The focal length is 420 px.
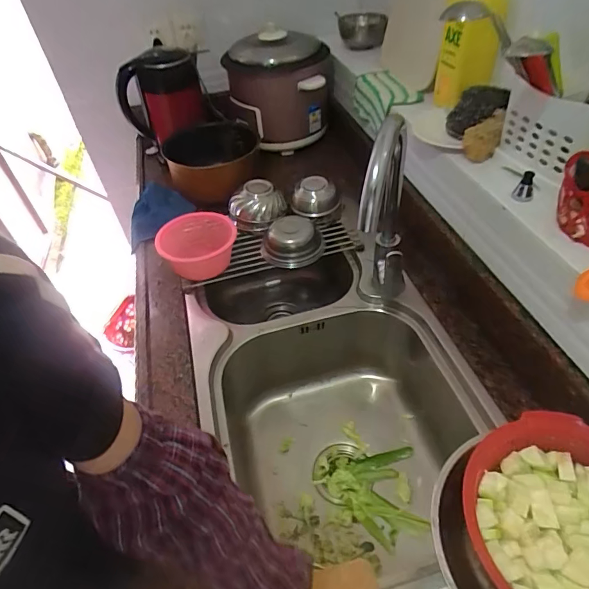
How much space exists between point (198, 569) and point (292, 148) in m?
0.96

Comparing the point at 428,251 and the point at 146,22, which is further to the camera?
the point at 146,22

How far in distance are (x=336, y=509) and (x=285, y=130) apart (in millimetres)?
853

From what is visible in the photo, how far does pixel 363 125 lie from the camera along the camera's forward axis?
3.225 ft

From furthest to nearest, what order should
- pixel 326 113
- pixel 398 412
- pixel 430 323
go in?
1. pixel 326 113
2. pixel 398 412
3. pixel 430 323

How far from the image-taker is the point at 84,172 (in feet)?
8.28

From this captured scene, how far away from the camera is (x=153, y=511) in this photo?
334 mm

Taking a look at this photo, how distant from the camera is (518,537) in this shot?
0.44 meters

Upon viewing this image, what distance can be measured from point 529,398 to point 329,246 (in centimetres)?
43.8

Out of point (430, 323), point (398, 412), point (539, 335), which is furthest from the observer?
point (398, 412)

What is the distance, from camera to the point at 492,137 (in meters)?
0.66

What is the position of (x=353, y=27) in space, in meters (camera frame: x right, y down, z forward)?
(0.136, -0.620, 0.983)

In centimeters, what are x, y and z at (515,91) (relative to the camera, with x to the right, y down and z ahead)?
(31.8, -29.3, 61.0)

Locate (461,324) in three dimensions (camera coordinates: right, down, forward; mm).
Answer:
(282, 51, 715)

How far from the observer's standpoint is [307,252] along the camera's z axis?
0.81m

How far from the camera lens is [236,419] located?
80.7 centimetres

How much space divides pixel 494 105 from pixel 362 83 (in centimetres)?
35.7

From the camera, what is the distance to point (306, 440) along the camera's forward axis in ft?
2.65

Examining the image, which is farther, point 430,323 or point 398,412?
point 398,412

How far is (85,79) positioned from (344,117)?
2.144ft

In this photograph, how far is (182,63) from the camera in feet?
3.24

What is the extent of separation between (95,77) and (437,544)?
118.1cm
